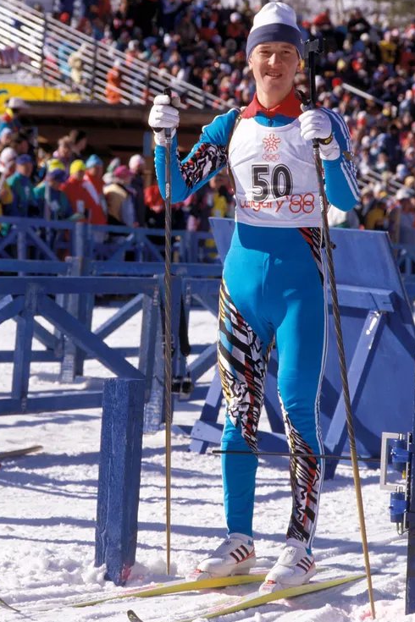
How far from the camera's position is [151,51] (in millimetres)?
44887

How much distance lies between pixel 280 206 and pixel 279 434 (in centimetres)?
477

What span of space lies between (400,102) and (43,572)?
43.1 meters

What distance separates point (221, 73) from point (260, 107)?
39577 millimetres

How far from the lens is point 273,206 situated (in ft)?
24.4

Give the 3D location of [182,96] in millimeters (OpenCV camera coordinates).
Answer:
(-514, -4424, 40572)

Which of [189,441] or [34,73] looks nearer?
[189,441]

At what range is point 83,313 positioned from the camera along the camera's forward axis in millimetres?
17296

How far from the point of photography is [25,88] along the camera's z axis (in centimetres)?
4488

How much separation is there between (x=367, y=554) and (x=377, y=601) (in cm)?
42

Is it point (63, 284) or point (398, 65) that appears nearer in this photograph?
point (63, 284)

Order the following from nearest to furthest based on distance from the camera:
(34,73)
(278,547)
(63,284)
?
(278,547) < (63,284) < (34,73)

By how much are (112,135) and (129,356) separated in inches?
917

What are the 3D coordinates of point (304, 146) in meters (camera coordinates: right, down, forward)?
(0.36, -0.62, 7.39)

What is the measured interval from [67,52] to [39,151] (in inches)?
120

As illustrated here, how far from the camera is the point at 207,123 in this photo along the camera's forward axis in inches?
1485

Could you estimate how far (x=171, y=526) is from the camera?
30.6 ft

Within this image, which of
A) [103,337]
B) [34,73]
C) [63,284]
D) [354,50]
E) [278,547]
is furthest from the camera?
[354,50]

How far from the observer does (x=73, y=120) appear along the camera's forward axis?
39851 millimetres

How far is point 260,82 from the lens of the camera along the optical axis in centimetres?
757

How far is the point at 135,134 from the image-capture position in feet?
132

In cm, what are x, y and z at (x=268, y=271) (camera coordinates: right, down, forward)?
(23, -15, 739)

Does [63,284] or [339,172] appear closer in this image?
[339,172]
